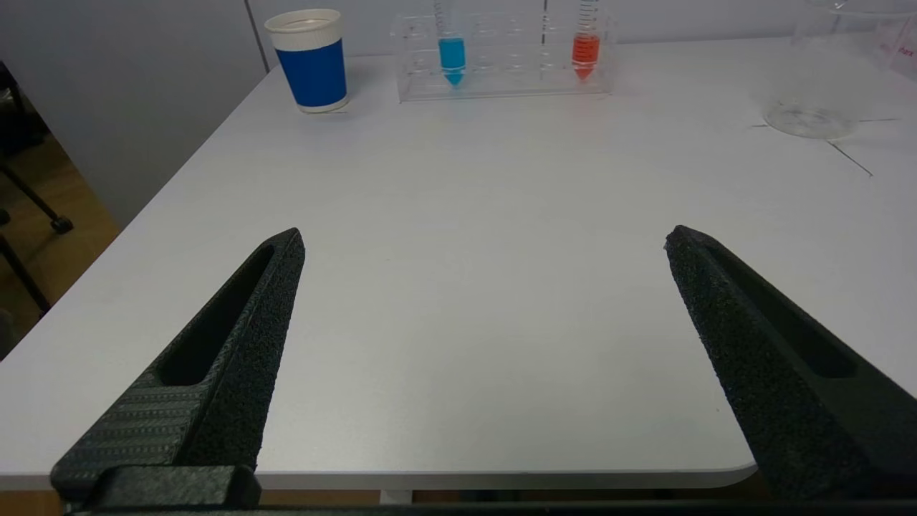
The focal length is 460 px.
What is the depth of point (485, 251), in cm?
32.4
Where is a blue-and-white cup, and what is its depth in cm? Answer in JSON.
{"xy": [304, 29], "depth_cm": 45.8}
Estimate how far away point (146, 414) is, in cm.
6.7
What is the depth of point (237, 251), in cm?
34.2
